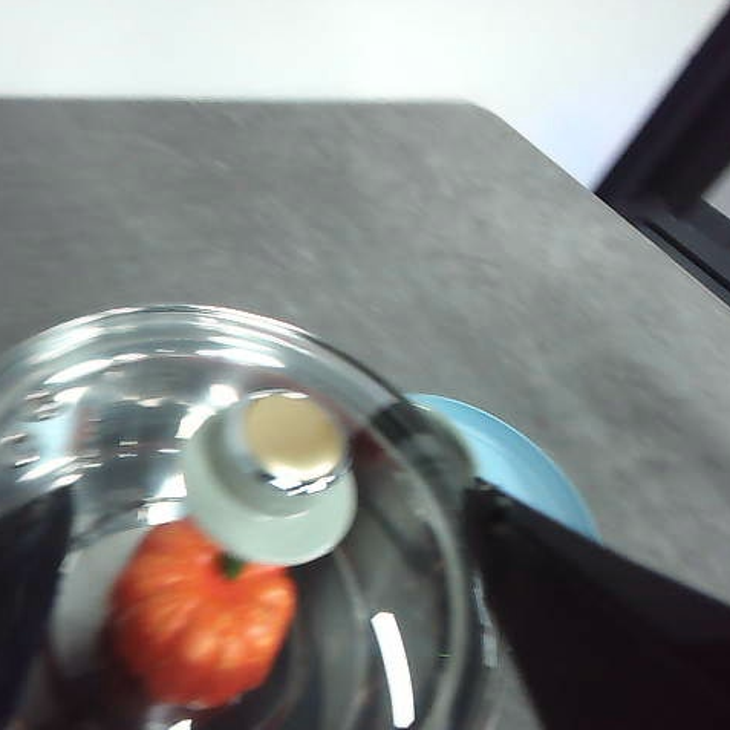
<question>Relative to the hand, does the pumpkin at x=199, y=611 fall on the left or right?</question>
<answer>left</answer>
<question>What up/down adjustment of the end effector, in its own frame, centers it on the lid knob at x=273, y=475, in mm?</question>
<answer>down 44 millimetres</answer>
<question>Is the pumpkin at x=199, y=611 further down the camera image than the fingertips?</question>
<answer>yes</answer>
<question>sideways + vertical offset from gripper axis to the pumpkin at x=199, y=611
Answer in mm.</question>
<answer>left 28 millimetres, down 114 millimetres</answer>
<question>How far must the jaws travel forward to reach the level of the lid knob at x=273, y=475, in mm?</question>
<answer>89 millimetres</answer>
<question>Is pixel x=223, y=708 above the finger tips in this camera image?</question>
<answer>no</answer>
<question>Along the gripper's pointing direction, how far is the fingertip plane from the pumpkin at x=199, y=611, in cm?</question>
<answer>10.6 centimetres</answer>
